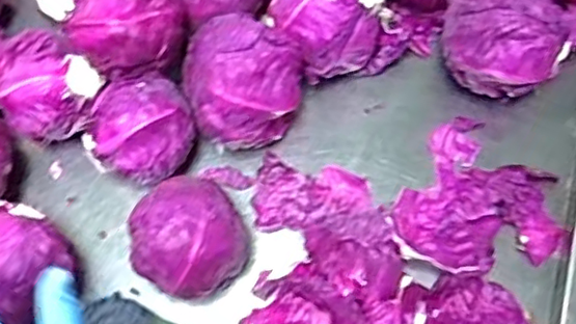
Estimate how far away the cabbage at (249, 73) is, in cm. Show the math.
Edges: (242, 13), (242, 150)
True span ≈ 13.6 cm
Span in pixels = 150 − 13 = 137 px
Focal length ≈ 630 px
Distance from the camera = focal length × true span ÷ span in pixels = 630 × 13.6 ÷ 137 = 62.5 cm
